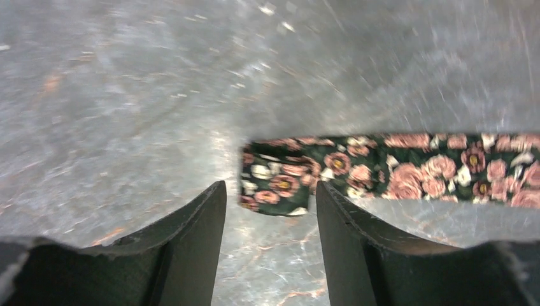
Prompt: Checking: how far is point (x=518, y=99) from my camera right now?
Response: 27.1 cm.

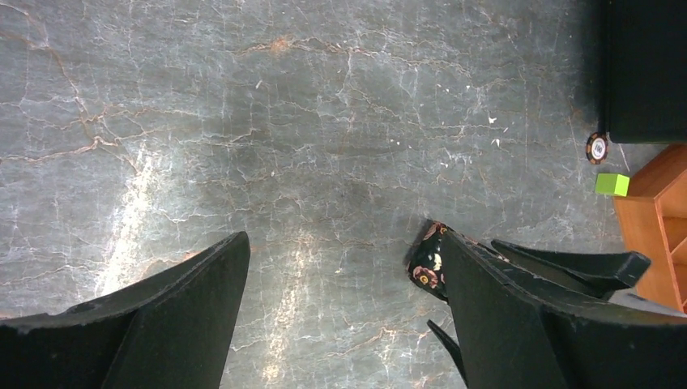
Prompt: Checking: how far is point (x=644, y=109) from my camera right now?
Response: 36.1 cm.

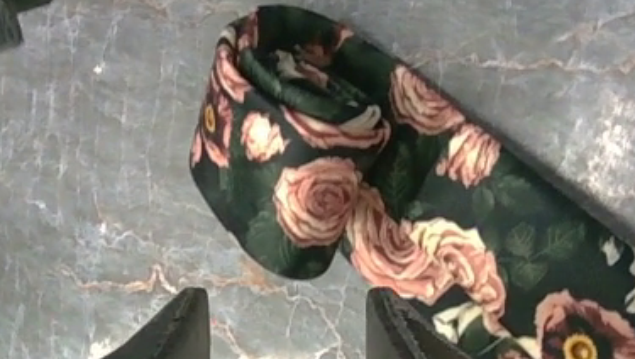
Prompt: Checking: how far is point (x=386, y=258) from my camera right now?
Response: 18.0 cm.

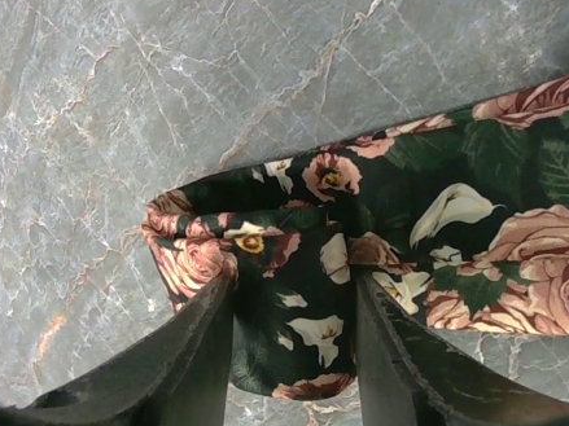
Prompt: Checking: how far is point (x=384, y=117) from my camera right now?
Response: 13.8 cm.

